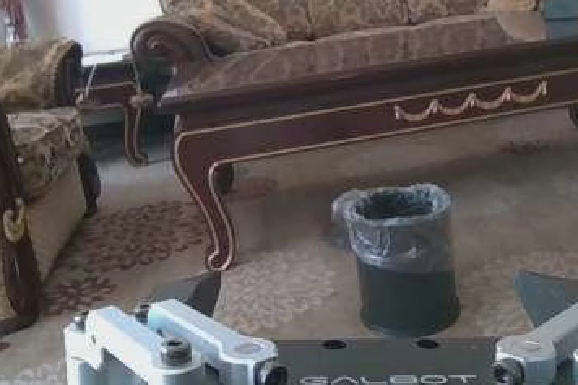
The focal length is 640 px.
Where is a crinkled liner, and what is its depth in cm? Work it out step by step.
Location: (398, 226)
Edge pixels: (348, 230), (449, 227)
Apparent span = √((449 - 348)² + (230 - 227)²) = 101 px
Physical span ≈ 21.1 cm
Distance = focal length · physical span / apparent span = 640 · 21.1 / 101 = 133.7 cm
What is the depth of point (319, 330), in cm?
143.3
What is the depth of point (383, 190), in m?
1.506
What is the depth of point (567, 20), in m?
2.152
